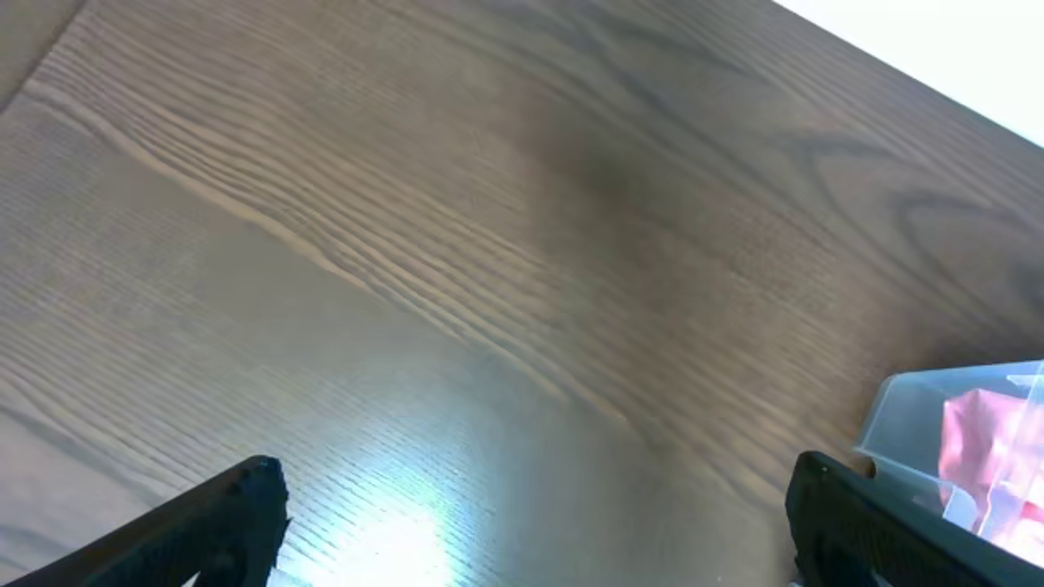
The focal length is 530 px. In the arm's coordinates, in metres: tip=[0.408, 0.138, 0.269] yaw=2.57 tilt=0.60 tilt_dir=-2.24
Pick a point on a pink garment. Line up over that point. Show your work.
Pink garment: pixel (990, 454)
Where the gripper would land: (493, 398)
Offset right in the picture ≈ 0.295 m
Offset up in the picture ≈ -0.028 m
Picture right, in the arm's axes = (cos(yaw), sin(yaw)) = (cos(2.57), sin(2.57)) = (-0.841, 0.541)
Picture up, in the arm's axes = (-sin(yaw), cos(yaw)) = (-0.541, -0.841)
Move = offset right × picture right + offset up × picture up = 0.295 × (-0.841, 0.541) + (-0.028) × (-0.541, -0.841) = (-0.233, 0.183) m
Target = tip + move = (0.408, 0.138) + (-0.233, 0.183) = (0.175, 0.321) m
Length of the move = √((-0.233)² + 0.183²) = 0.296 m
Lined up to begin with (within 0.02 m)? 0.296 ≥ 0.02, so no
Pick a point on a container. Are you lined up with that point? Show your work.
Container: pixel (901, 441)
Where the gripper would land: (493, 398)
Offset right in the picture ≈ 0.282 m
Offset up in the picture ≈ -0.027 m
Picture right, in the arm's axes = (cos(yaw), sin(yaw)) = (cos(2.57), sin(2.57)) = (-0.841, 0.541)
Picture up, in the arm's axes = (-sin(yaw), cos(yaw)) = (-0.541, -0.841)
Move = offset right × picture right + offset up × picture up = 0.282 × (-0.841, 0.541) + (-0.027) × (-0.541, -0.841) = (-0.223, 0.175) m
Target = tip + move = (0.408, 0.138) + (-0.223, 0.175) = (0.185, 0.313) m
Length of the move = √((-0.223)² + 0.175²) = 0.283 m
Lined up (within 0.02 m)? 0.283 ≥ 0.02, so no
